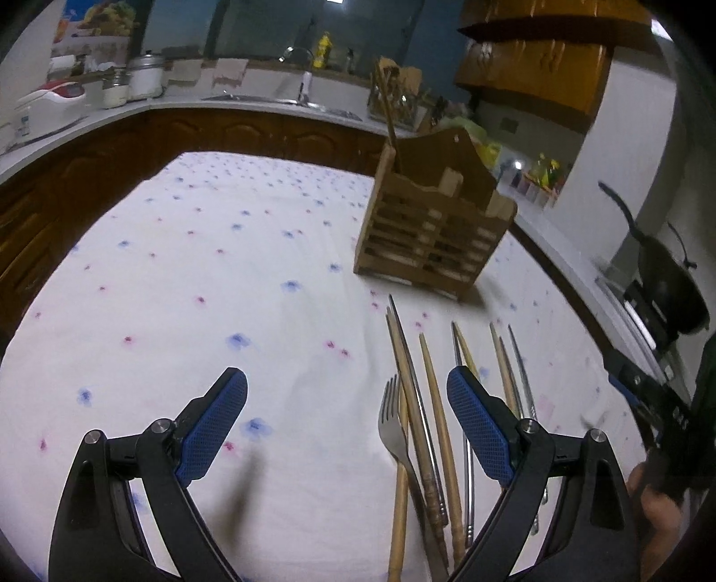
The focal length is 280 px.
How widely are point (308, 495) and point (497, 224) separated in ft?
0.946

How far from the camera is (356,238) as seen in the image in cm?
36.0

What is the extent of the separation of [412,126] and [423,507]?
5.890 ft

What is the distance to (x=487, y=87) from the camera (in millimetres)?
1081

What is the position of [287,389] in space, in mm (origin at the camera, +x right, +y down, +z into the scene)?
(-40, 66, 182)

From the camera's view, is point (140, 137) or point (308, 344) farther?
point (140, 137)

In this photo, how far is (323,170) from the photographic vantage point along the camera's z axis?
547 millimetres

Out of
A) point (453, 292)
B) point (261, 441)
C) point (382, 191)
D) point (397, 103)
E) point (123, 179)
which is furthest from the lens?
point (397, 103)

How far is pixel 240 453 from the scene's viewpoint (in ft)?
0.457

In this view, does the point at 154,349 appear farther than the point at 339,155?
No

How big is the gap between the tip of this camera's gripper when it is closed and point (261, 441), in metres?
0.079

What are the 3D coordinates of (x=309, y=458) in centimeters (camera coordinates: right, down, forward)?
(-2.2, 10.2, 15.0)

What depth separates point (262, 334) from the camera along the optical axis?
0.691 ft

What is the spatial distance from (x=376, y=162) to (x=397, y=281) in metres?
1.117

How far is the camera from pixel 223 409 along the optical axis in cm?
8.7

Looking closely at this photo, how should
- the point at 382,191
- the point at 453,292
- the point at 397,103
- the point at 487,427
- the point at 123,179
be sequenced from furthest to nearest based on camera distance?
the point at 397,103 > the point at 123,179 > the point at 453,292 > the point at 382,191 > the point at 487,427

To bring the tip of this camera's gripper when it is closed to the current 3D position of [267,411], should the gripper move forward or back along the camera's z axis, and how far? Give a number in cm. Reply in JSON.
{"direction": "forward", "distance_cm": 3.5}

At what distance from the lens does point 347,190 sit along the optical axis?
0.490 metres

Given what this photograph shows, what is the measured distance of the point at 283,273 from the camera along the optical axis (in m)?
0.270

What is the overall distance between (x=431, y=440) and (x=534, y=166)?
139.6 centimetres

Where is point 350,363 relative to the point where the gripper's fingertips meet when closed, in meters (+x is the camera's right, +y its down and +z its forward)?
(0.005, 0.020, 0.083)

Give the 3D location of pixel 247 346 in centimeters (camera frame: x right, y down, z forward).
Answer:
(-7.4, 4.0, 19.9)

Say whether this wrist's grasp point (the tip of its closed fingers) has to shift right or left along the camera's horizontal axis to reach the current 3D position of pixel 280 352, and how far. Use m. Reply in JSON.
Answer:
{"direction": "left", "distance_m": 0.049}

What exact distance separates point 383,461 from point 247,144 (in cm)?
134.0

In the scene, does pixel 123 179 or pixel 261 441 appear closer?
pixel 261 441

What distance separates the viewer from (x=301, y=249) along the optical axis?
309 mm

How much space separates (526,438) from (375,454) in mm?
124
